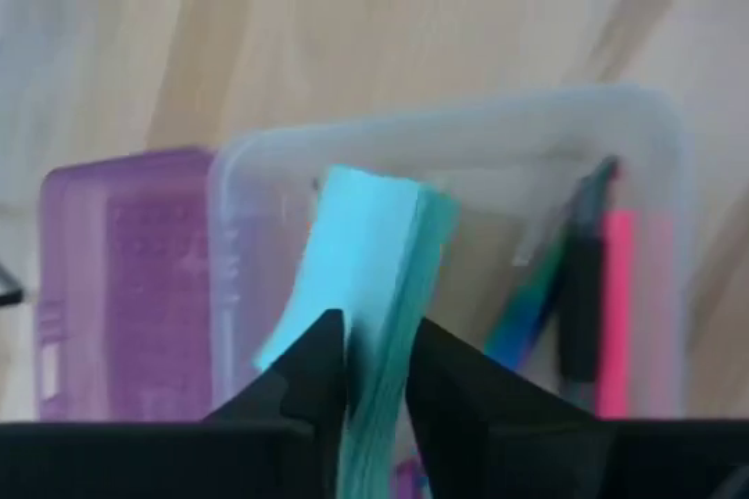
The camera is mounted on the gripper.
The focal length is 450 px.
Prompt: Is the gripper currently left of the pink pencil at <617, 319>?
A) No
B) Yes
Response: B) Yes

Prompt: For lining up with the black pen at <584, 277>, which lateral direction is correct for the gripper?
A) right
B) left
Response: A) right

